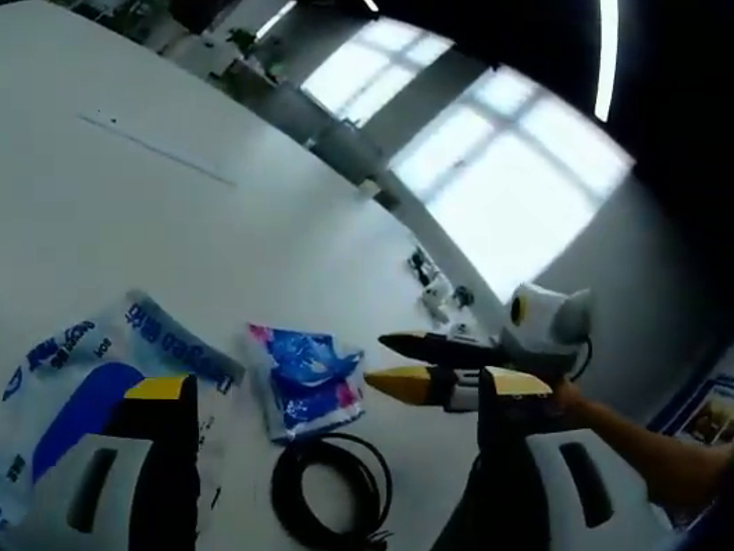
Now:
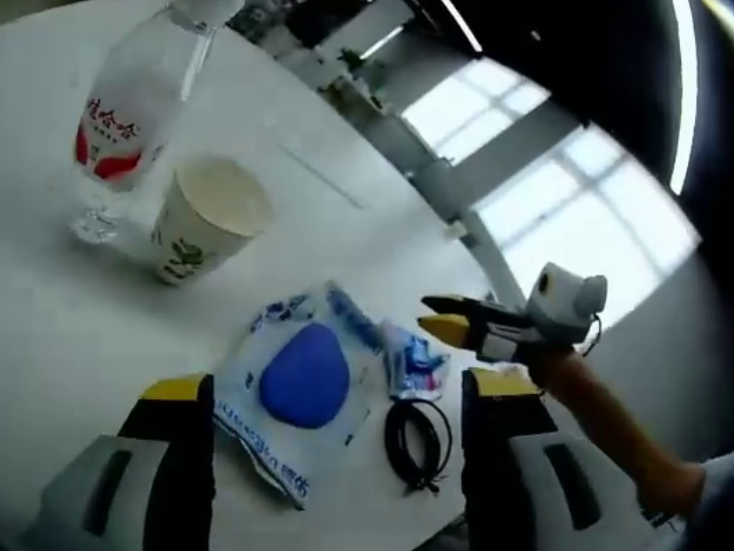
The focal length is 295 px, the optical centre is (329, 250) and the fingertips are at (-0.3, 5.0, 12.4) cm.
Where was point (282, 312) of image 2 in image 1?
[55, 355]
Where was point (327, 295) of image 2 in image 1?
[129, 314]
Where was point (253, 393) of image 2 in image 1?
[25, 485]
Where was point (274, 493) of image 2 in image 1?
out of view
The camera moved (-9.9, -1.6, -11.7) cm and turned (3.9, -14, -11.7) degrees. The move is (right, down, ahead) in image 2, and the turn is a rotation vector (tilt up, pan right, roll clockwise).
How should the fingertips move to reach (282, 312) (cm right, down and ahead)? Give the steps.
Match in image 1: (55, 355)
Lens distortion: too large to triangulate
Depth ≈ 25.7 cm
Right of the camera = (x - centre x) * depth / focal length = (282 - 329) * 25.7 / 295 = -4.1 cm
Down from the camera = (y - centre y) * depth / focal length = (312 - 250) * 25.7 / 295 = 5.4 cm
Offset = (right, down, depth) - fingertips = (-4.1, 5.4, 25.7) - (-0.3, 5.0, 12.4) = (-3.8, 0.4, 13.3) cm
If I closed now, would that point be between the fingertips? no
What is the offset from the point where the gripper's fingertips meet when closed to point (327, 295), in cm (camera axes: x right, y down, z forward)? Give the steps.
Match in image 1: (129, 314)
Lens distortion: too large to triangulate
Depth ≈ 31.2 cm
Right of the camera = (x - centre x) * depth / focal length = (327 - 329) * 31.2 / 295 = -0.2 cm
Down from the camera = (y - centre y) * depth / focal length = (295 - 250) * 31.2 / 295 = 4.8 cm
Offset = (right, down, depth) - fingertips = (-0.2, 4.8, 31.2) - (-0.3, 5.0, 12.4) = (0.1, -0.2, 18.8) cm
If I closed now, would that point be between the fingertips? no
